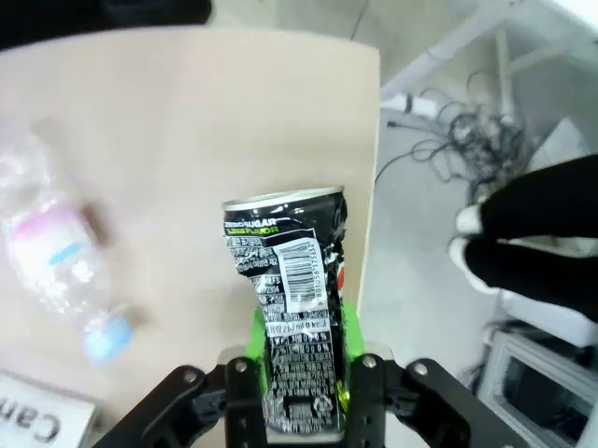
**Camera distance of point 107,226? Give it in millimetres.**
204

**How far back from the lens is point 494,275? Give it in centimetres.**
87.5

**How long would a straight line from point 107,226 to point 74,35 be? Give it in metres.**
0.157

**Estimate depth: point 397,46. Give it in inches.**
41.9

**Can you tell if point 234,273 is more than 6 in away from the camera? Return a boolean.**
True

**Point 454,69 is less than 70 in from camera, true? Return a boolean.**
True

